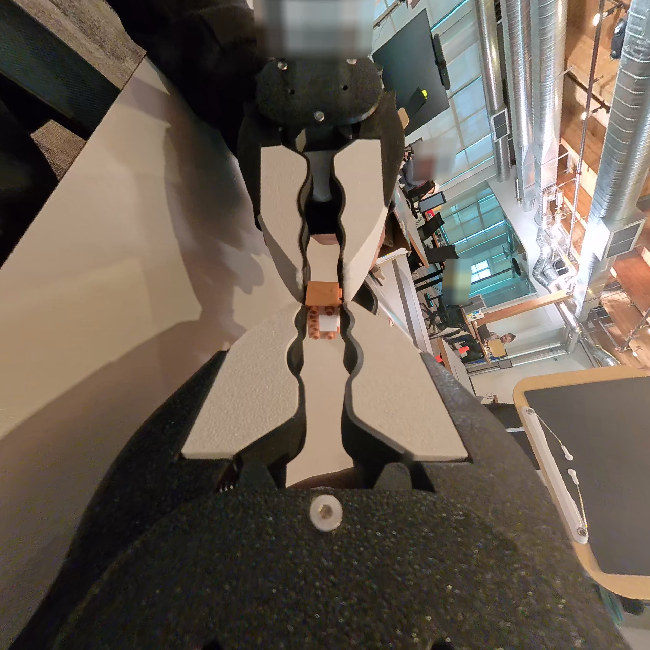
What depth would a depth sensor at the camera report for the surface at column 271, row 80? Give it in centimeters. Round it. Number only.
16
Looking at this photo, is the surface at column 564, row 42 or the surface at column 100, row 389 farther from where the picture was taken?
surface at column 564, row 42
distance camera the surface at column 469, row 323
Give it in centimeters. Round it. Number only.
430
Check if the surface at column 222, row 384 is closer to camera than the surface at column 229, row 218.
yes
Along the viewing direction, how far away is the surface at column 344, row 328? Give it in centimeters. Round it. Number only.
12
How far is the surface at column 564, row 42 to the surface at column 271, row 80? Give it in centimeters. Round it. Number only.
592
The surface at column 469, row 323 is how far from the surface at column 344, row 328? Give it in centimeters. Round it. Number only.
475
